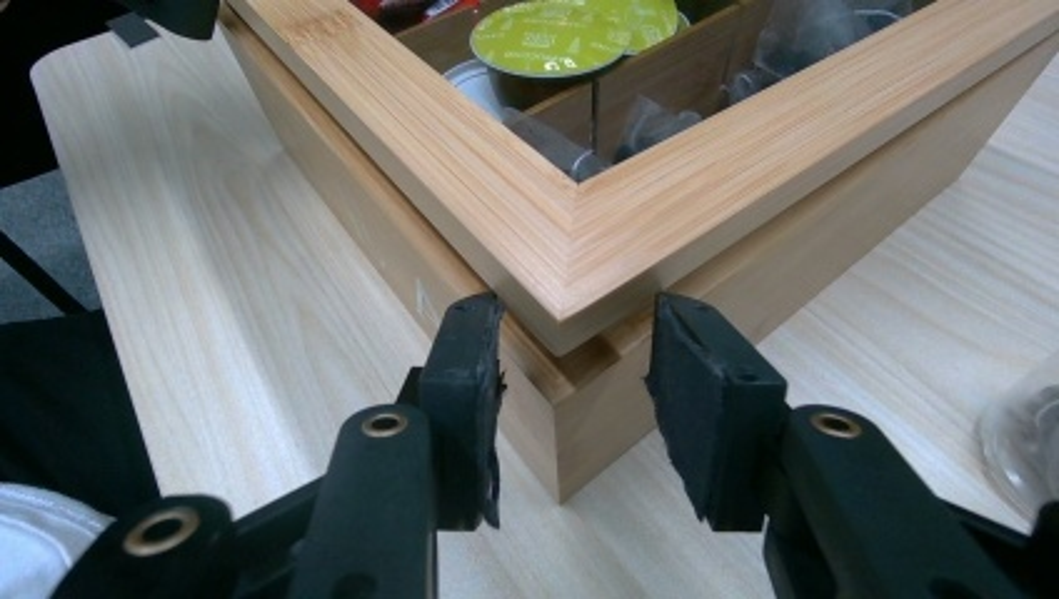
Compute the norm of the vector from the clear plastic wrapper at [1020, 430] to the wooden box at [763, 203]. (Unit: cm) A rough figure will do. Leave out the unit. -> 13
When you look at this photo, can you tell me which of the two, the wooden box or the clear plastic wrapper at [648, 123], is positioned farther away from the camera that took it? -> clear plastic wrapper
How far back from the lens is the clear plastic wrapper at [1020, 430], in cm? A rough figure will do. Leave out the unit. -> 17
